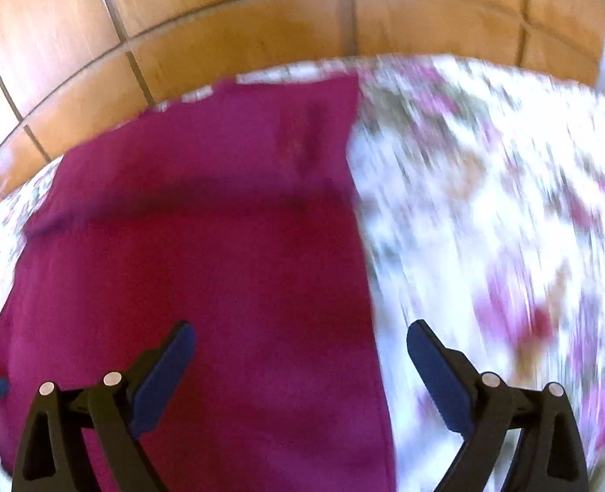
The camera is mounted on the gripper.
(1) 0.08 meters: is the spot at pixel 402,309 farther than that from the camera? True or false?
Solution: true
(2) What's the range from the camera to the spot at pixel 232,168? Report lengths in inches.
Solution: Along the camera's viewing axis, the spot at pixel 232,168 is 7.0 inches out.
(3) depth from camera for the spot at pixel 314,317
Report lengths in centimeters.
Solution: The spot at pixel 314,317 appears at a camera distance of 12.9 centimeters.
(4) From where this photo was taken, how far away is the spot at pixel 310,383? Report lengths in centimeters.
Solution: The spot at pixel 310,383 sits 11.2 centimeters from the camera.
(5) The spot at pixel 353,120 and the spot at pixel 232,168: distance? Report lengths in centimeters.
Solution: Measured in 3D, the distance from the spot at pixel 353,120 to the spot at pixel 232,168 is 10.8 centimeters.
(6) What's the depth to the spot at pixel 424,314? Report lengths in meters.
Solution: The depth of the spot at pixel 424,314 is 0.124 meters.
